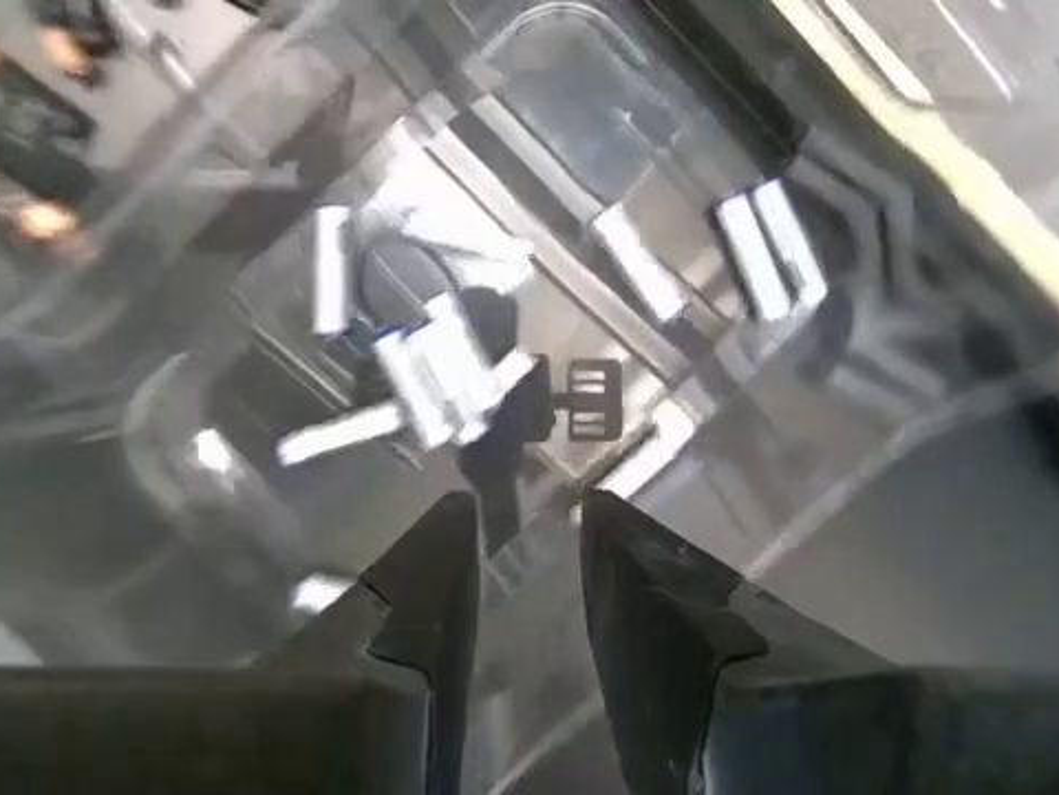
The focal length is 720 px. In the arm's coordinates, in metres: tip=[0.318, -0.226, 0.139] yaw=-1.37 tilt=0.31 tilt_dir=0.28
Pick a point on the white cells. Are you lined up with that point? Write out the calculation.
White cells: at (444, 380)
Going straight down, the gripper lands at: (494, 434)
Error right in the picture ~ -0.017 m
Error up in the picture ~ 0.019 m
Picture right, in the arm's axes = (cos(yaw), sin(yaw)) = (cos(-1.37), sin(-1.37)) = (0.199, -0.980)
Picture up, in the arm's axes = (-sin(yaw), cos(yaw)) = (0.980, 0.199)
Move = error right * picture right + error up * picture up = -0.017 * (0.199, -0.980) + 0.019 * (0.980, 0.199) = (0.015, 0.020) m
Goal = tip + move = (0.318, -0.226) + (0.015, 0.020) = (0.333, -0.206) m
Distance to move = sqrt(0.015**2 + 0.020**2) = 0.025 m
Lined up (within 0.02 m)? 0.025 >= 0.02, so no
